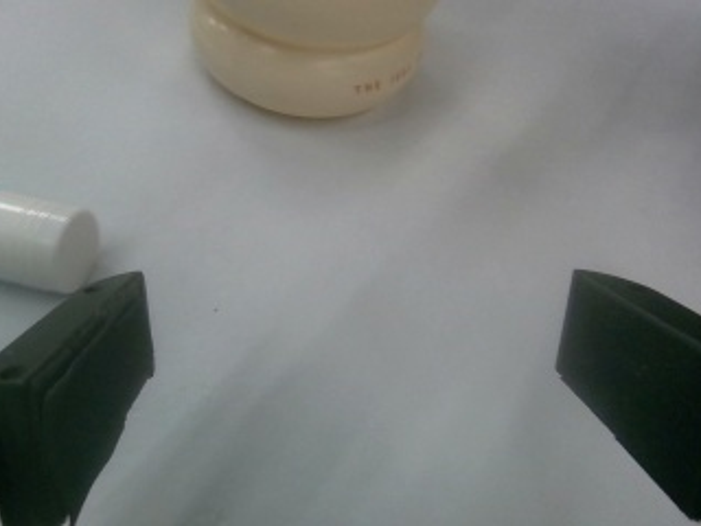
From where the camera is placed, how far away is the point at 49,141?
16.6 cm

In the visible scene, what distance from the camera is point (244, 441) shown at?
125 millimetres

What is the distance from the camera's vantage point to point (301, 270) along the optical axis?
0.517 feet

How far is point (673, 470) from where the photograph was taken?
0.073m

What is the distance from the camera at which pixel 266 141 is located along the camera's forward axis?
0.188m

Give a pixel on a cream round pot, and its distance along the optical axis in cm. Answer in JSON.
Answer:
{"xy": [312, 53], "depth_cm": 17.1}

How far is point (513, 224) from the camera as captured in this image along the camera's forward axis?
189 millimetres

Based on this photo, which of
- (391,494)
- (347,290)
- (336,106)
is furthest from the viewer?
(336,106)

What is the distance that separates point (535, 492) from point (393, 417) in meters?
0.043

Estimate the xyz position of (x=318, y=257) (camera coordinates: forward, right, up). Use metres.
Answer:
(0.162, -0.011, 0.002)

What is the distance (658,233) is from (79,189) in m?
0.223

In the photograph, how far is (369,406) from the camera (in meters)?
0.137

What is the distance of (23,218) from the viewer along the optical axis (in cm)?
12.1

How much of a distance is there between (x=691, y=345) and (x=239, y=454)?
3.96 inches

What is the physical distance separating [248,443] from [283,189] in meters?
0.091

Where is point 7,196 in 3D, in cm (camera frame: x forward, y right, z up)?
(12.4, -9.6, 1.9)

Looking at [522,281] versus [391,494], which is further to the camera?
[522,281]

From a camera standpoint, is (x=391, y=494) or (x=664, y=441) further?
(x=391, y=494)
